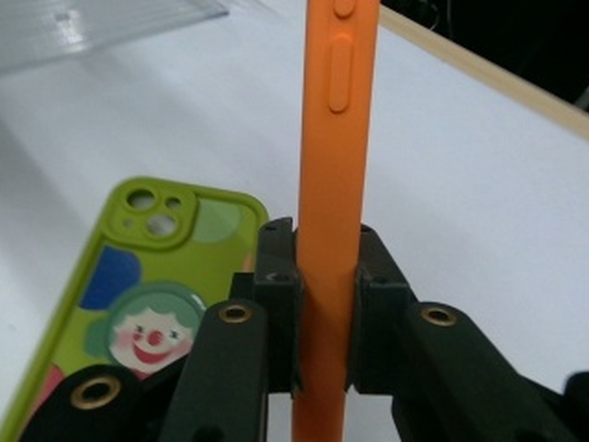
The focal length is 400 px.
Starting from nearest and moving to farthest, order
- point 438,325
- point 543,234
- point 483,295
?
1. point 438,325
2. point 483,295
3. point 543,234

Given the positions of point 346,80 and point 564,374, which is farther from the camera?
point 564,374

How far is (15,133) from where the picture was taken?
211mm

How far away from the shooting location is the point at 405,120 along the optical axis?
0.285 metres

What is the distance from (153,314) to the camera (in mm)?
152

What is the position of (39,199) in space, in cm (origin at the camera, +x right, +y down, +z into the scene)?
(-12.4, -1.0, 18.7)

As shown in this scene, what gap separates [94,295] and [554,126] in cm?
33.8

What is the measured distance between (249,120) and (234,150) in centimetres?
3.1

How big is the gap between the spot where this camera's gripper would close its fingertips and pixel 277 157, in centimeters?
13.2

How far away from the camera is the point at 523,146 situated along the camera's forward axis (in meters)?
0.290

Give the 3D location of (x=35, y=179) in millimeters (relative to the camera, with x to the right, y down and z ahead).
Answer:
(-130, -21, 194)

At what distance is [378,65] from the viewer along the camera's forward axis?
329mm

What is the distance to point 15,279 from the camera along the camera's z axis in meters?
0.161

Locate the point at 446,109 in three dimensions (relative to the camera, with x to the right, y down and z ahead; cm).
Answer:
(11.3, -8.3, 30.3)

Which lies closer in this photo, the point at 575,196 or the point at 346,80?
the point at 346,80

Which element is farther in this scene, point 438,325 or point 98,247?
point 98,247

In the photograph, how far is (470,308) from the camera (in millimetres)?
194

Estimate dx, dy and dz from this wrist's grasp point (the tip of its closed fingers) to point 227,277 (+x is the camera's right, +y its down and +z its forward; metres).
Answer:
(-0.032, 0.017, 0.055)

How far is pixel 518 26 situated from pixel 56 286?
1545mm

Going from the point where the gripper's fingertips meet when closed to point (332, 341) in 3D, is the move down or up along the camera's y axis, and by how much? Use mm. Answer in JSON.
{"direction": "down", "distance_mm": 18}

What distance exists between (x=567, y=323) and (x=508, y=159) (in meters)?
0.121

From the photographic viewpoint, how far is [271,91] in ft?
0.913

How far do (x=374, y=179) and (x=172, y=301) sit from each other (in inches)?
5.46

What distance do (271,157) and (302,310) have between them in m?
0.166

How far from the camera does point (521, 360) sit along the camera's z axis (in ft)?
0.596

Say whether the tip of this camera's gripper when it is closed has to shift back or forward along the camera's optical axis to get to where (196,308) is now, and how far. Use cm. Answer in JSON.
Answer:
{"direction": "forward", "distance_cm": 4.4}

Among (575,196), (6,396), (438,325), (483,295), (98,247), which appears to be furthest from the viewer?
(575,196)
